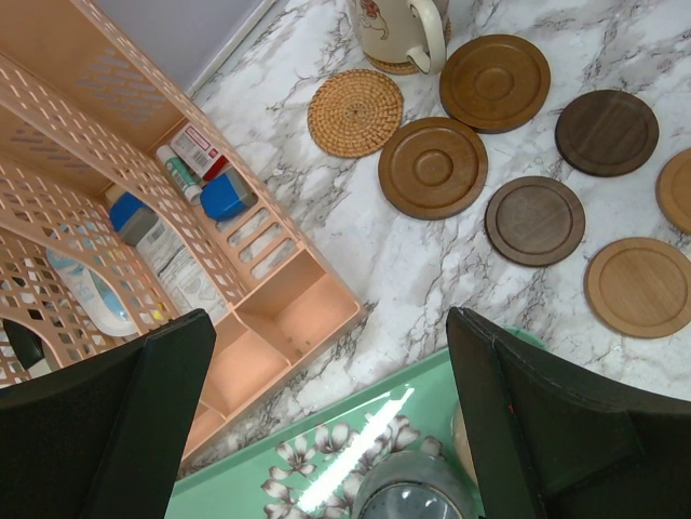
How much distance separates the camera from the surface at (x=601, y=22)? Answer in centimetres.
43.1

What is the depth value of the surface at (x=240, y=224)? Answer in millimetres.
469

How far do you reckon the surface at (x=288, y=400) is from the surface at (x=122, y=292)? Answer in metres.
0.189

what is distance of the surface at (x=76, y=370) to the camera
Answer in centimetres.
9.0

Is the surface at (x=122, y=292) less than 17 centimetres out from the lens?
nope

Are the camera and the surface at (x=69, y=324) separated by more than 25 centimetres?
yep

